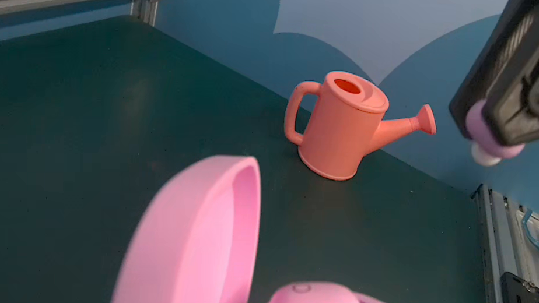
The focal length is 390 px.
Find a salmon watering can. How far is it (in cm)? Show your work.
Pixel: (346, 132)
Edge pixels: (332, 72), (373, 150)
Size in pixels = sqrt((373 - 332)^2 + (150 - 72)^2) = 88 px
True size ≈ 11.4 cm
Distance = focal length * true size / size in pixels = 390 * 11.4 / 88 = 50.5 cm
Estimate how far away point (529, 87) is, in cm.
12.7
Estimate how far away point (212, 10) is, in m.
0.691
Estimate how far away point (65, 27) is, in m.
0.576
